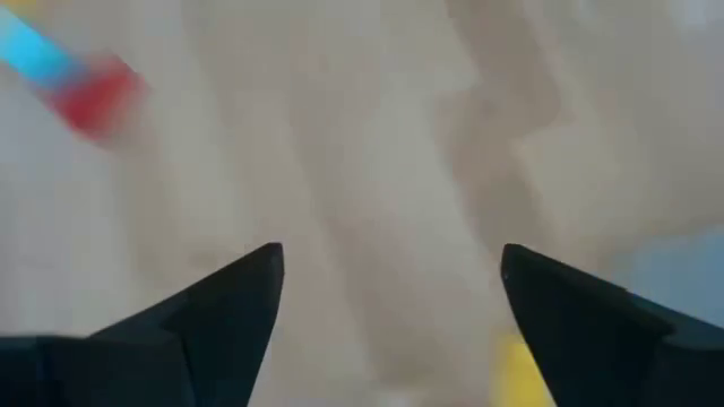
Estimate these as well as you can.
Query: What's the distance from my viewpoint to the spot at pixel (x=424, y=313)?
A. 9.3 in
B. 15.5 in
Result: A
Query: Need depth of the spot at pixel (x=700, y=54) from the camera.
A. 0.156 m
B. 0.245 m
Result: B
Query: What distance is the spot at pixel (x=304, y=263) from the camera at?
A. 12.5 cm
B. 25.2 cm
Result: B
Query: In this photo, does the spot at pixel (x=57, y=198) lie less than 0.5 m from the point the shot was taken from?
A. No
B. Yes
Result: B
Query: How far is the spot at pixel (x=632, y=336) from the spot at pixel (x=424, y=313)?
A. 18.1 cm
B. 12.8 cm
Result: A
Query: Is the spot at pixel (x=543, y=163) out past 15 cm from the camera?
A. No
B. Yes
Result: B
